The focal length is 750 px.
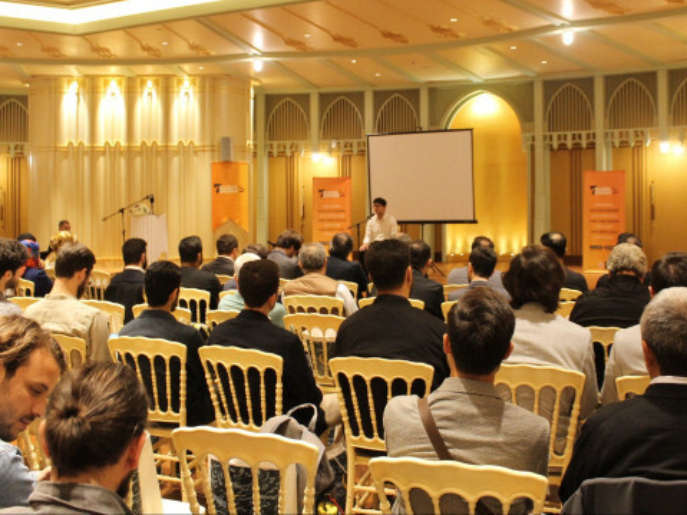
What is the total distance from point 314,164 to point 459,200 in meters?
4.13

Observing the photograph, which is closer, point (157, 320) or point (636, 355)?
point (636, 355)

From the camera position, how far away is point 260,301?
3598 mm

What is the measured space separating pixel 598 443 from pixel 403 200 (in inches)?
458

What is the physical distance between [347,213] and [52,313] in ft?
35.2

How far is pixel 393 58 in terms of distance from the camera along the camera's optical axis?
13.1m

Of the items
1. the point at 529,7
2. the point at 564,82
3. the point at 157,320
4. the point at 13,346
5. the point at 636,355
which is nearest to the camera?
the point at 13,346

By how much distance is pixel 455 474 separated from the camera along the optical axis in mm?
1712

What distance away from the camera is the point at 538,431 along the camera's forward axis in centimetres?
206

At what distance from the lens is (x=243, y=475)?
7.14ft

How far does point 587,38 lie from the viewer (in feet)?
37.2

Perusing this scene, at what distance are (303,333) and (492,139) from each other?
1223cm

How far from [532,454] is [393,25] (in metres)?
9.87

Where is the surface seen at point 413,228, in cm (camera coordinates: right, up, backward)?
(147, 60, -1569)

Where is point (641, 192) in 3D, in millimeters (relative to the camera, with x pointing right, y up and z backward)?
(5551, 1202, -13751)

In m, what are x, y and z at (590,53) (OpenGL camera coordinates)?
(4.09, 3.38, -12.30)

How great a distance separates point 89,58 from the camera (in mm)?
13304

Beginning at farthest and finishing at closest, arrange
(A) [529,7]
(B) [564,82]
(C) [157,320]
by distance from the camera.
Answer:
(B) [564,82] → (A) [529,7] → (C) [157,320]

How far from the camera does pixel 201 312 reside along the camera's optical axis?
608cm

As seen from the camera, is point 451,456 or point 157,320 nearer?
point 451,456

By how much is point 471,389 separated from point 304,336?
2.45m

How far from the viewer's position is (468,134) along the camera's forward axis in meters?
12.9
